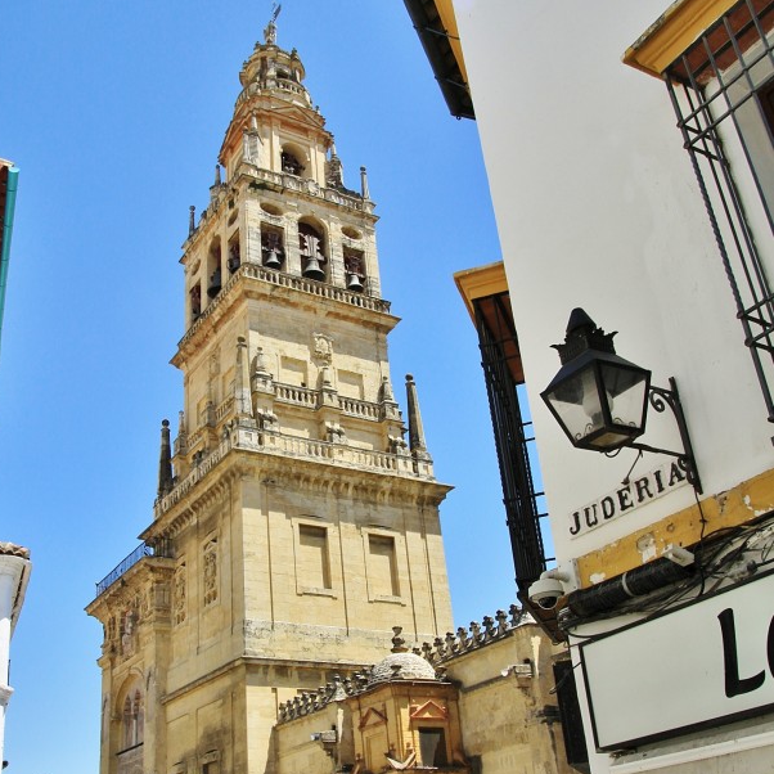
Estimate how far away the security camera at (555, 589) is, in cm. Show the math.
Edge pixels: (571, 570), (538, 609)
Physical size: about 29.4 cm
Apparent size = sqrt((571 - 538)^2 + (609 - 570)^2) = 51 px
Focal length: about 920 px
Distance = focal length * physical size / apparent size = 920 * 29.4 / 51 = 530.4 cm
